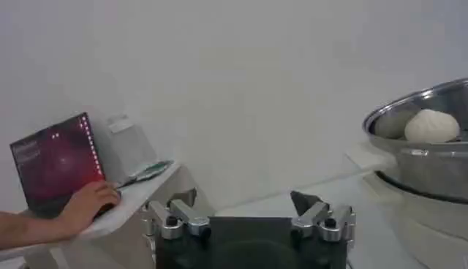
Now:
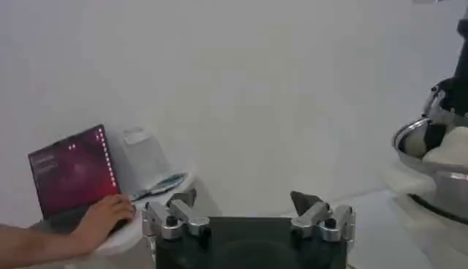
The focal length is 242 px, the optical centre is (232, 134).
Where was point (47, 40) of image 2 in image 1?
[24, 26]
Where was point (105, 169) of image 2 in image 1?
[90, 157]
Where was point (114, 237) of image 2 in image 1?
[98, 221]
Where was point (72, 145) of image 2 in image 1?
[56, 134]
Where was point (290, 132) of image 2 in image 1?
[272, 118]
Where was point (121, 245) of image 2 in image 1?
[105, 228]
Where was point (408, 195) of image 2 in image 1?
[374, 173]
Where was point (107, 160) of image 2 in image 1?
[92, 148]
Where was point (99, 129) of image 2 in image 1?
[83, 118]
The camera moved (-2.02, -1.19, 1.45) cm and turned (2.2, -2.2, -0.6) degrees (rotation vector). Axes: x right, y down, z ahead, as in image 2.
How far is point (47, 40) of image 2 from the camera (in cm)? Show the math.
In image 1: (24, 26)
Lens distortion: small
With the camera's turn undone = (24, 26) rotated by (-2.2, 2.2, 0.6) degrees = (44, 38)
Shift in x = 44 - 47 = -3 px, too small to triangulate
Estimated depth ~ 78.8 cm
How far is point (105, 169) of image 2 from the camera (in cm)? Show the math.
In image 1: (90, 157)
Lens distortion: small
With the camera's turn undone = (90, 157) rotated by (-2.2, 2.2, 0.6) degrees = (101, 164)
Shift in y = 164 - 169 = -5 px, too small to triangulate
Estimated depth ~ 78.2 cm
